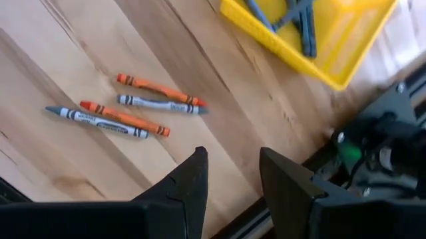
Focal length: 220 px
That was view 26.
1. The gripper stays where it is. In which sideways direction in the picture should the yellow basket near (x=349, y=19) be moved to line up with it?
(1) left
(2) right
(1) left
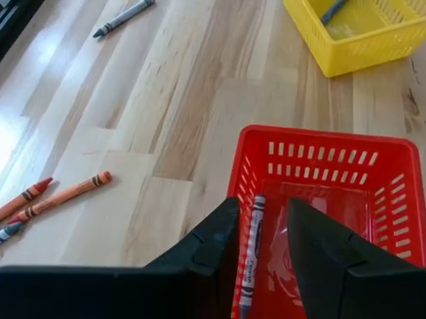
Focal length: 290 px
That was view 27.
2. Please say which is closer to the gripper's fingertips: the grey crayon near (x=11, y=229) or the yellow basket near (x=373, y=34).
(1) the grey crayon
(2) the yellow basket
(2) the yellow basket
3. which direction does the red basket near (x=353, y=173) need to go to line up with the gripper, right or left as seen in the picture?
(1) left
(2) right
(1) left
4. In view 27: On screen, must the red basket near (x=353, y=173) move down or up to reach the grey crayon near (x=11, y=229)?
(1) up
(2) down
(2) down
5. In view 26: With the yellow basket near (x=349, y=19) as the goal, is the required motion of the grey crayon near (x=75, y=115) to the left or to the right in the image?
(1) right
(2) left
(1) right
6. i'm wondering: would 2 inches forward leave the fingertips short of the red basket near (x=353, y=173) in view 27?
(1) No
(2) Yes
(2) Yes
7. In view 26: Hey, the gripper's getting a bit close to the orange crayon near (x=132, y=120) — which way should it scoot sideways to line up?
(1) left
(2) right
(1) left
